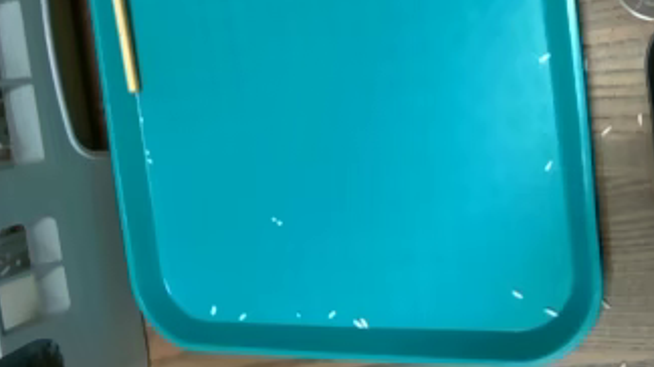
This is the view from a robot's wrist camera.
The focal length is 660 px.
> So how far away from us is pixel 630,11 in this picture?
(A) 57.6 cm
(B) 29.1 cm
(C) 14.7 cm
B
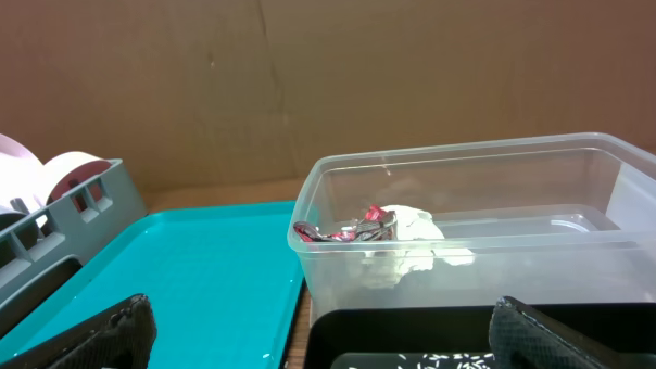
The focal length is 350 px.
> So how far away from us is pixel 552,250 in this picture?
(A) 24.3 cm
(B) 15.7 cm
A
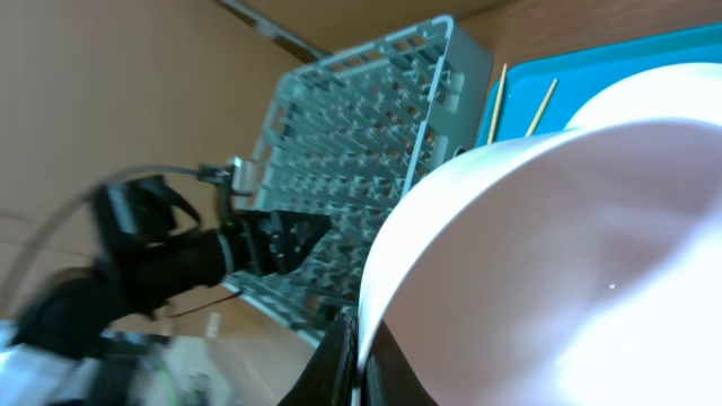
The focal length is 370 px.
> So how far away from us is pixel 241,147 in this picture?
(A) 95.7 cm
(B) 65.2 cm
A
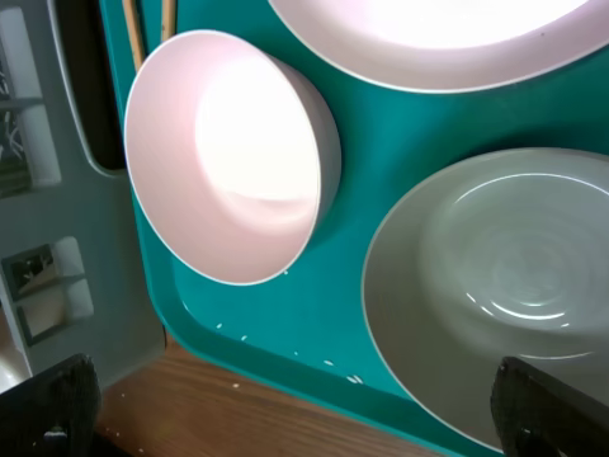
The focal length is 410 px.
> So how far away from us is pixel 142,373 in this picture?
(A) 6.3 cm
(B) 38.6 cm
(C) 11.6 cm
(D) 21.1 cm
B
